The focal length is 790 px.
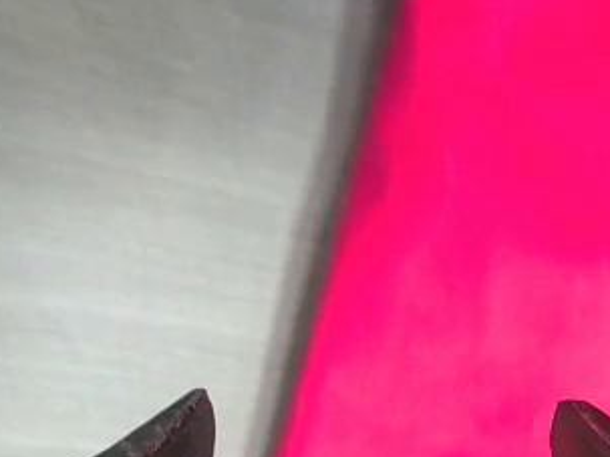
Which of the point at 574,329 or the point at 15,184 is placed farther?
the point at 574,329

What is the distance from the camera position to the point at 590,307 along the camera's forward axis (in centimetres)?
24.3

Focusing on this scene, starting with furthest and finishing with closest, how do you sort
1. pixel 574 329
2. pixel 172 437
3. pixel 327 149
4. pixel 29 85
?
pixel 574 329 → pixel 327 149 → pixel 29 85 → pixel 172 437

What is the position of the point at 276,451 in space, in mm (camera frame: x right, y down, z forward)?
(-9, 73, 257)

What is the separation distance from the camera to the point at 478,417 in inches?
9.86

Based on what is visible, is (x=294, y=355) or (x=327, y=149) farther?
(x=294, y=355)

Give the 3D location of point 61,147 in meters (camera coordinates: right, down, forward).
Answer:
(-0.059, -0.019, 0.206)

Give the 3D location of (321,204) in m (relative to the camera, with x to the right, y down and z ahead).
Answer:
(0.005, -0.007, 0.228)

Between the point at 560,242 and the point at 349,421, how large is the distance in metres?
0.08

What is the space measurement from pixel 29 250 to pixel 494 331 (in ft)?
0.44

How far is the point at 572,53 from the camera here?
0.707 ft

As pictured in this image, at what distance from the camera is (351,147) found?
22.4 centimetres

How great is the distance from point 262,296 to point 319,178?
39 mm

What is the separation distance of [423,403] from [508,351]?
0.03 meters

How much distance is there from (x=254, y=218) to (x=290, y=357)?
48mm

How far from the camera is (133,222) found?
21.8 cm

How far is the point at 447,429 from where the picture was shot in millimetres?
250

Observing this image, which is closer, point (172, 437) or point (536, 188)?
point (172, 437)

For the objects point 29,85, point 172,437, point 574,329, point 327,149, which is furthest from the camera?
point 574,329

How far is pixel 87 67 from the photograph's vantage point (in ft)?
0.66

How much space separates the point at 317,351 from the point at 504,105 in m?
0.09

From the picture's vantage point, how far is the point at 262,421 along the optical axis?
0.25 meters

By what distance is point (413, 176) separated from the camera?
0.708 feet
